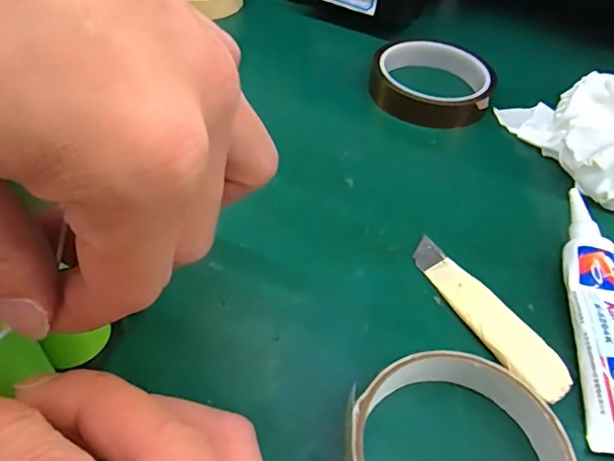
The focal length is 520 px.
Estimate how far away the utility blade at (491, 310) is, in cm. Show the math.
Endpoints: (414, 252), (567, 393)
Real size: about 10.3 cm
Apparent size = sqrt((567 - 414)^2 + (393 - 252)^2) = 208 px
Distance from the camera = focal length * real size / apparent size = 520 * 10.3 / 208 = 25.8 cm
